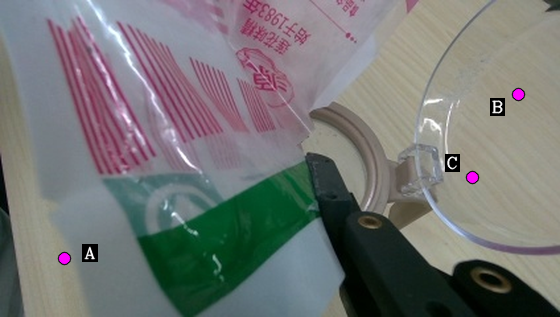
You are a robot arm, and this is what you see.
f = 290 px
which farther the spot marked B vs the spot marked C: The spot marked B
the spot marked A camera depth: 19.0 cm
